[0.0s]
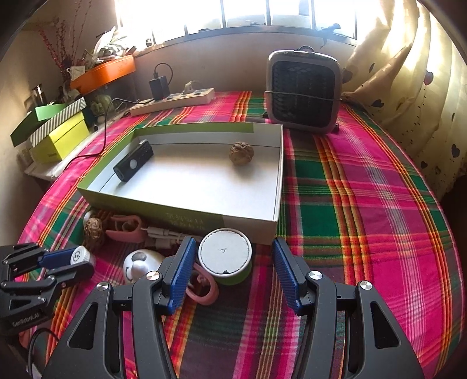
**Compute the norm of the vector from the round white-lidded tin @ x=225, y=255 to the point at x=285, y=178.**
12.2 centimetres

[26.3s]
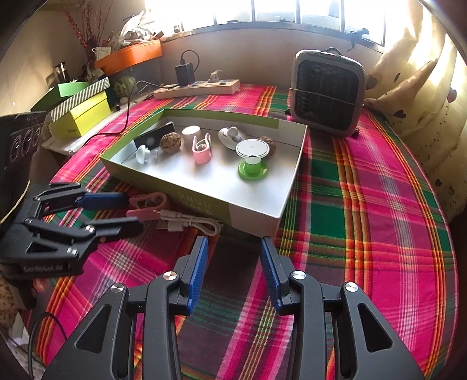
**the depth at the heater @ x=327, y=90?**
19.9 centimetres

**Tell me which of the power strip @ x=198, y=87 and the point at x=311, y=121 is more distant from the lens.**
the power strip @ x=198, y=87

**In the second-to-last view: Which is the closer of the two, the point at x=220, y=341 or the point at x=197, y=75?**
the point at x=220, y=341

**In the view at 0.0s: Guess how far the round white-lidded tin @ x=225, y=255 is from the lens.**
10.6 centimetres

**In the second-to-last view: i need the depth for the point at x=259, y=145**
23.4 centimetres

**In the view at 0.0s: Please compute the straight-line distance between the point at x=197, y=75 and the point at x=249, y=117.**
35.8 centimetres

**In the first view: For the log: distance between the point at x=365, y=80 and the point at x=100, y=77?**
80.0 centimetres

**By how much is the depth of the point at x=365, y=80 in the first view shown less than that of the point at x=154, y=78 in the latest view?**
24.6 centimetres

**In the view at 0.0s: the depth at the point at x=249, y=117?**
31.3 centimetres

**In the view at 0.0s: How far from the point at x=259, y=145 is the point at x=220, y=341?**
22.4 centimetres

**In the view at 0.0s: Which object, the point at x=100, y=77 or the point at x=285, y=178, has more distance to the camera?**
the point at x=100, y=77

